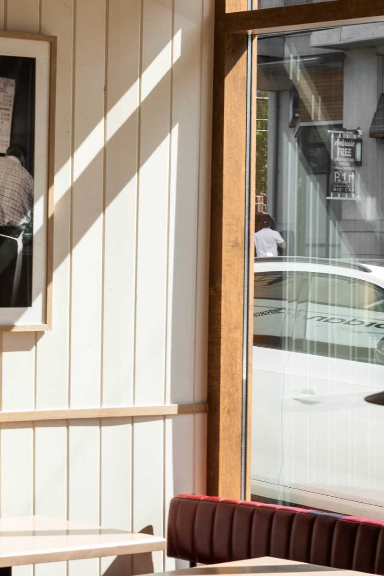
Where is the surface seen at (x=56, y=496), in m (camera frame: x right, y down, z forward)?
(-0.50, 0.78, 5.31)

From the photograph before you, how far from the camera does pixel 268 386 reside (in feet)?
18.7

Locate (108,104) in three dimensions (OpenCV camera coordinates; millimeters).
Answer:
(-318, -697, 5447)

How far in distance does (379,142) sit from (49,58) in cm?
125

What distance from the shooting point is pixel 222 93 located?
5.73 m

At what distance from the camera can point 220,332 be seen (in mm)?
5716

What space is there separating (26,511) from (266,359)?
1.15 m

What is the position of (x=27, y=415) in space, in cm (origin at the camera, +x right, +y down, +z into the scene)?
(-60, 47, 519)

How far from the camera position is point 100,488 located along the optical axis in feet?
17.8

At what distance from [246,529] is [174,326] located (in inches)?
33.8

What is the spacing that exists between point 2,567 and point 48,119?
169 centimetres

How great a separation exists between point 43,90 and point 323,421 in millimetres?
1630

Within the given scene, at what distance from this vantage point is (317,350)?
18.1 ft

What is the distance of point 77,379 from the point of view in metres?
5.37

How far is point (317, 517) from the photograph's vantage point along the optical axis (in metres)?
5.14

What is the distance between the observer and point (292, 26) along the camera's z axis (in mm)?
5496

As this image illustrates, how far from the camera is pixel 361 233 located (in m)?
5.36

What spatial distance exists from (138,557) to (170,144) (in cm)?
162
